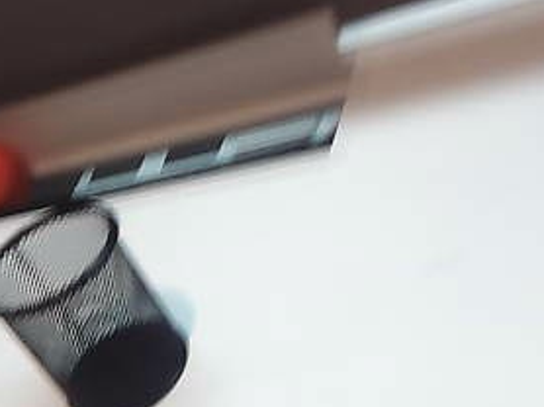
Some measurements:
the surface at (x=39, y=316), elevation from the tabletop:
0.089 metres
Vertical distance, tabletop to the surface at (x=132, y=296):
0.058 metres
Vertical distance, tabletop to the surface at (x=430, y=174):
0.000 metres
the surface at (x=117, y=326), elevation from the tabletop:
0.051 metres
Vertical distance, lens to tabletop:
0.324 metres
